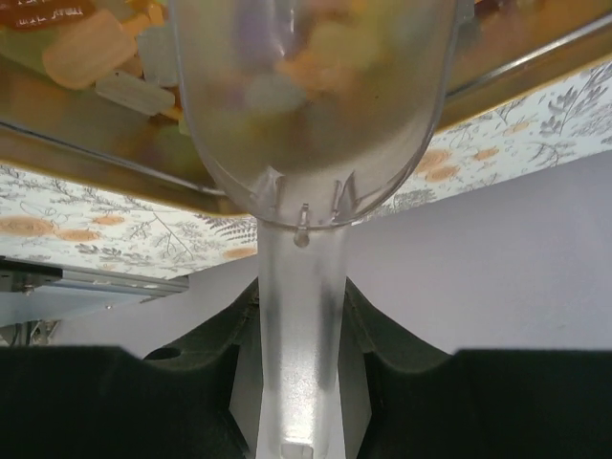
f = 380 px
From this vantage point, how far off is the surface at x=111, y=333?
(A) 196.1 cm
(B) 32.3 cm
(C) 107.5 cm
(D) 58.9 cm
(D)
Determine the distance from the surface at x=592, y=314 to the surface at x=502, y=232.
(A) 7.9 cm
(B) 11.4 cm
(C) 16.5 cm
(B)
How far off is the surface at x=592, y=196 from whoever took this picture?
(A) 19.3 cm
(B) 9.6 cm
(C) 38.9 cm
(C)
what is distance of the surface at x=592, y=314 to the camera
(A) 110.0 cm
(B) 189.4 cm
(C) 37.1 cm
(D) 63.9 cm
(C)
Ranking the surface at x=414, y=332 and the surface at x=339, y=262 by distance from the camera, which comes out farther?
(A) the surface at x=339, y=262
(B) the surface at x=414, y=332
(B)
